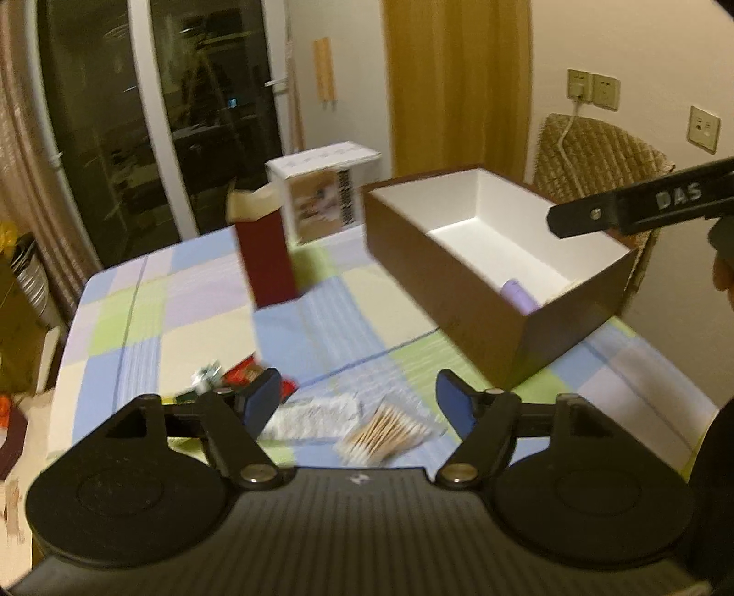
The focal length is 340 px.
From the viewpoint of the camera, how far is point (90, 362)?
399 mm

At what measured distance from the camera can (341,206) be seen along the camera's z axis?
607 millimetres

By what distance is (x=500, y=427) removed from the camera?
7.7 centimetres

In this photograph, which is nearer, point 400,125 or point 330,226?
point 330,226

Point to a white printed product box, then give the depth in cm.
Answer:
[321,193], 57.1 cm

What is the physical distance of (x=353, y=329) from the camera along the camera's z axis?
43.5 centimetres

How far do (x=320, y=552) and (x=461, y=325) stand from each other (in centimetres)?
34.6

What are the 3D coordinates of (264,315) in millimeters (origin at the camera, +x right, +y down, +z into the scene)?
(-134, 33, 467)

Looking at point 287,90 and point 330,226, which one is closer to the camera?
point 330,226

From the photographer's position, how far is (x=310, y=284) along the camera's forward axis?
1.692 feet

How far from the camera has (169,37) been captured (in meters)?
1.11

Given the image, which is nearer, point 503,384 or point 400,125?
point 503,384

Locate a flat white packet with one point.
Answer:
[312,417]

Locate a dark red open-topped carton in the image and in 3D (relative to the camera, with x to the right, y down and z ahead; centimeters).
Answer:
[266, 257], at (-12.3, -4.6, 43.4)

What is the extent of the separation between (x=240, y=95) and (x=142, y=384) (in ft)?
5.33

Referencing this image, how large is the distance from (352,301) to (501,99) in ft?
2.53

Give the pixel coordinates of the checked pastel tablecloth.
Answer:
(183, 317)

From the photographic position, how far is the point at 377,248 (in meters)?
0.53

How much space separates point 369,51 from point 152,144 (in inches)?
49.72

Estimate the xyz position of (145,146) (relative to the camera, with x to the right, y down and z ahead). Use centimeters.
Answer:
(-107.2, -72.8, 134.8)

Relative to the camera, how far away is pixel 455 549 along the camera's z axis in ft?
0.13
